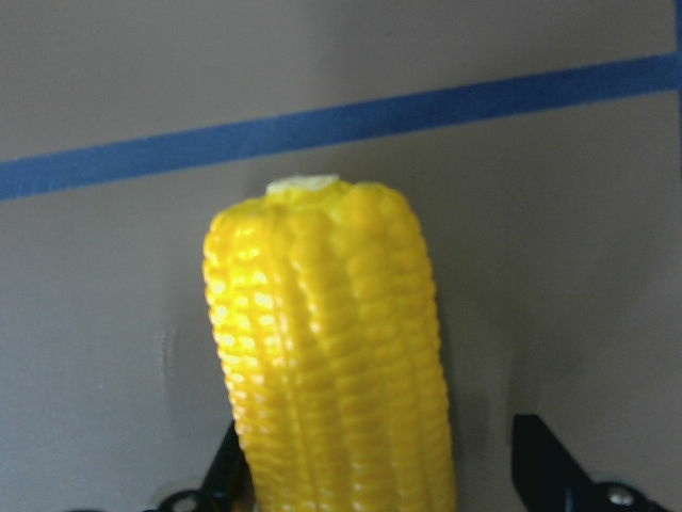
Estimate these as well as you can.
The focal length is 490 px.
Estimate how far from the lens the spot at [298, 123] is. approximately 13.1 centimeters
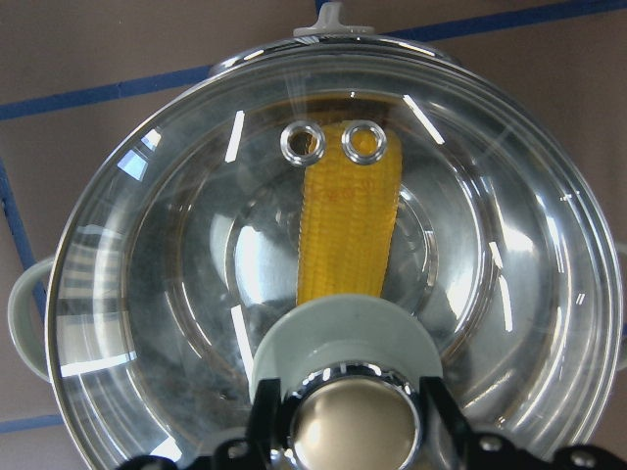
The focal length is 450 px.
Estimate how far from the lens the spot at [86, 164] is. approximately 30.9 centimeters
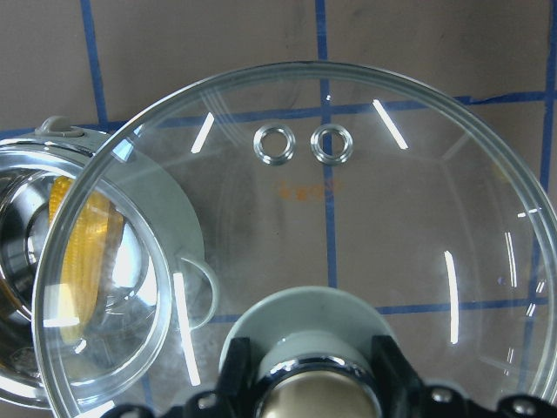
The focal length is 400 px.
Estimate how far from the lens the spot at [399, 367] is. approximately 12.2 centimeters
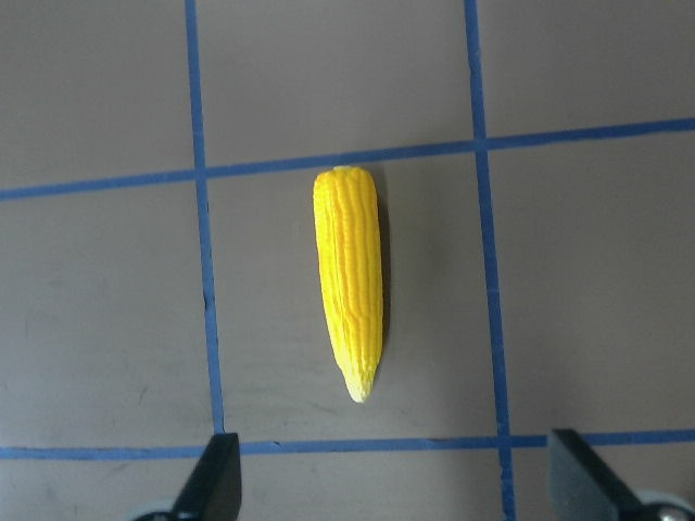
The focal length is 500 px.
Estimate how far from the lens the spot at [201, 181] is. approximately 43.9 centimeters
